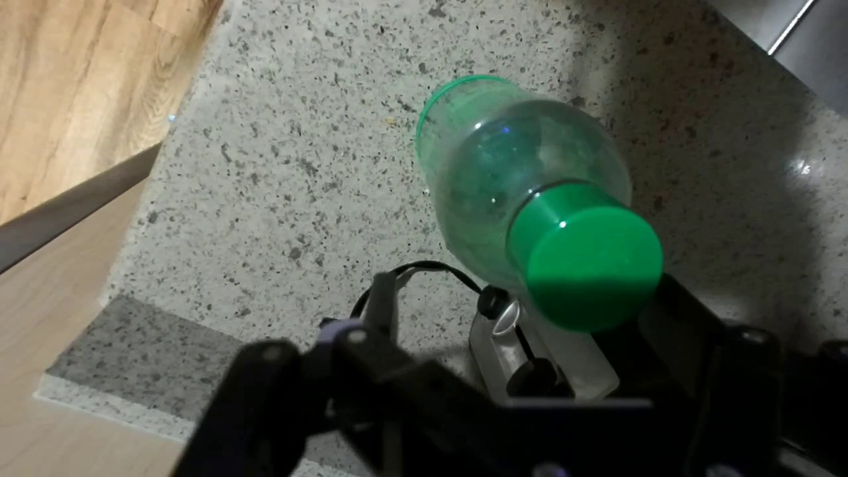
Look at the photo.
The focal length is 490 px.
Query: Find the true width of the green lid @ 584,249. A rough figure will do. Tell me briefly.
Result: Something like 47 mm.
Query: Depth reading at the granite @ 283,211? A rough figure will do. Tell me briefly.
Result: The granite @ 283,211 sits about 389 mm away.
Query: Which has the larger distance to the camera, the bottle @ 528,177 or the green lid @ 584,249? Tell me briefly.
Result: The bottle lies farther out.
